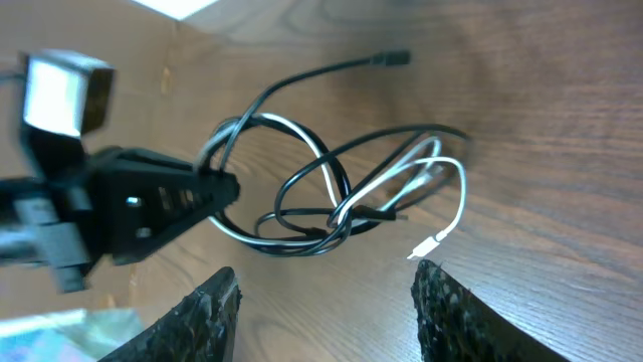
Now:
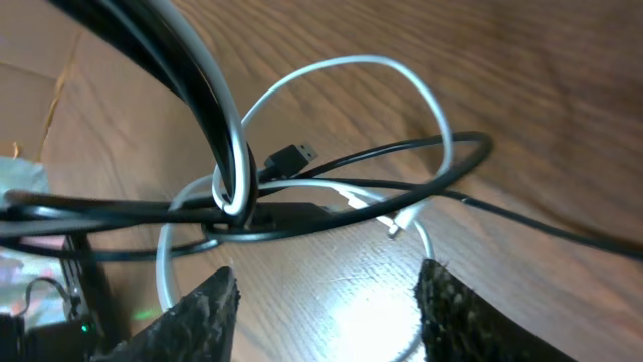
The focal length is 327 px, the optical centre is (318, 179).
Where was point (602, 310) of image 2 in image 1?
[545, 251]
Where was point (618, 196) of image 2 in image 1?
[522, 179]
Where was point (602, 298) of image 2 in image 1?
[541, 244]
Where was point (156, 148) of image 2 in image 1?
[225, 258]
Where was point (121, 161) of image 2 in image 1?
[199, 279]
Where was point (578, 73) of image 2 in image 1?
[472, 117]
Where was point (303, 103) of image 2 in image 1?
[322, 188]
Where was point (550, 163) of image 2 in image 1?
[479, 173]
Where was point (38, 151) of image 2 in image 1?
[127, 297]
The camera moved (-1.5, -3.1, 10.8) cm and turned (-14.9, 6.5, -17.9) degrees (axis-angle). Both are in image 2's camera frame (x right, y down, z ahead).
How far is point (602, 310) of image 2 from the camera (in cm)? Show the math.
Match in image 1: (545, 251)
Lens distortion: small
With the camera's turn undone = (545, 251) rotated by (14.9, -6.5, 17.9) degrees = (469, 218)
Parallax in x = 469 - 602 = -133 px
Pixels from centre = 469 - 318 = 151 px
Depth = (focal length * move right - pixels from centre * move ahead) / parallax = (327 * (-1.5) - 151 * 10.8) / (-133) = (-490.5 - 1630.8) / (-133) = -2121.3 / (-133) = 15.9 cm
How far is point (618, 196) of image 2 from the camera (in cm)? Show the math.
Match in image 1: (522, 179)
Lens distortion: small
With the camera's turn undone = (522, 179) rotated by (14.9, -6.5, 17.9) degrees = (479, 151)
Parallax in x = 479 - 618 = -139 px
Pixels from centre = 479 - 318 = 161 px
Depth = (focal length * move right - pixels from centre * move ahead) / parallax = (327 * (-1.5) - 161 * 10.8) / (-139) = (-490.5 - 1738.8) / (-139) = -2229.3 / (-139) = 16.0 cm
